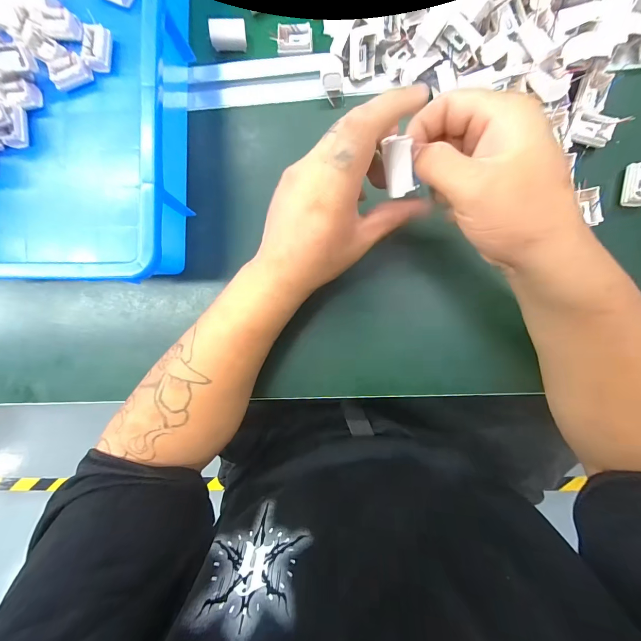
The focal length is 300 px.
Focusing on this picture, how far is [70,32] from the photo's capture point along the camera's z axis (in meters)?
0.291

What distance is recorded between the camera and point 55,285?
0.327m

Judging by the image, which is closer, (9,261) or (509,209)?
(509,209)

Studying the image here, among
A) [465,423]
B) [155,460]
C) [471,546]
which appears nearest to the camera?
[471,546]

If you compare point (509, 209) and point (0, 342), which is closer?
point (509, 209)

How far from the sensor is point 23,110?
0.984 feet

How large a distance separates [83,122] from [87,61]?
54mm

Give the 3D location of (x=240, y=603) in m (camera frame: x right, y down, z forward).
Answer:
(-0.046, 0.165, 0.178)

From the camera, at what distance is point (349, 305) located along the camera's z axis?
0.333 metres

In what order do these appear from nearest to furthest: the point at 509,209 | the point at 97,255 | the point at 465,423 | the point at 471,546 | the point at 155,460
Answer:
the point at 509,209, the point at 471,546, the point at 155,460, the point at 97,255, the point at 465,423

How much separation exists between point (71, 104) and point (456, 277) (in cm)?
42.6

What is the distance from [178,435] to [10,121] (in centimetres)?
34.2

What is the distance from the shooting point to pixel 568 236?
171 mm

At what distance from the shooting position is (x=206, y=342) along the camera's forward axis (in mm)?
249

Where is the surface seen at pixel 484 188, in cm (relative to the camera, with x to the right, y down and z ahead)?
(9.0, -7.3, 16.8)

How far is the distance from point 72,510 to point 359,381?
260 mm

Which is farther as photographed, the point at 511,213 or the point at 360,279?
the point at 360,279

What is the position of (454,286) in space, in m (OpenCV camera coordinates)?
(0.139, -0.035, 0.315)

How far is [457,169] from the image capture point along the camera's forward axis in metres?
0.171

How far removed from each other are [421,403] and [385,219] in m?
0.264

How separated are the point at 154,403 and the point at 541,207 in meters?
0.298

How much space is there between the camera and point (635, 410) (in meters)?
0.216

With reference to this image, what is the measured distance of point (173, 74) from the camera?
0.847 feet
